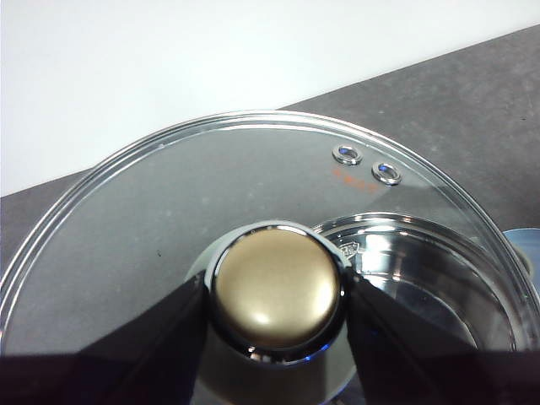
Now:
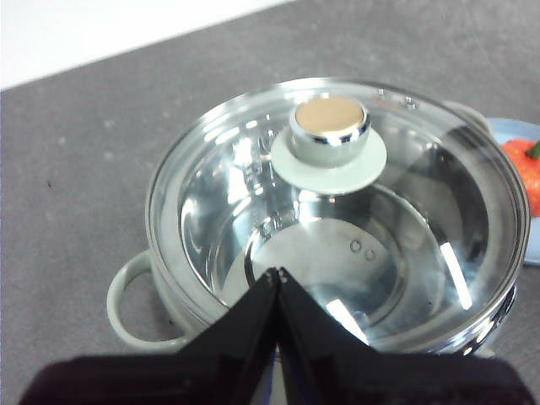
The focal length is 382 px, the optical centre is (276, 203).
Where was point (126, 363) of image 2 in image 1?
on the gripper
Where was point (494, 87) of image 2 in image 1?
out of view
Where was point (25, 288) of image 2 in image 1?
hidden
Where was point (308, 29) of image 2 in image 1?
[375, 115]
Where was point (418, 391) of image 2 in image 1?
on the gripper
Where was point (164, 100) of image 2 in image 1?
[249, 181]
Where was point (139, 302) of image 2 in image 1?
hidden
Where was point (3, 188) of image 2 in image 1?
[124, 254]
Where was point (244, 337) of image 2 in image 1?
on the gripper
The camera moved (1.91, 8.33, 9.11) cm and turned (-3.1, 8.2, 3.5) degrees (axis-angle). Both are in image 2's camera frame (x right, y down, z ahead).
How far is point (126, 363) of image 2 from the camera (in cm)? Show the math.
Same point in image 1: it moves with the camera, so can't triangulate
Depth ~ 5.6 cm
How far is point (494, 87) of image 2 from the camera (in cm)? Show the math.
Same point in image 1: out of view, so can't triangulate
Depth ~ 53.7 cm
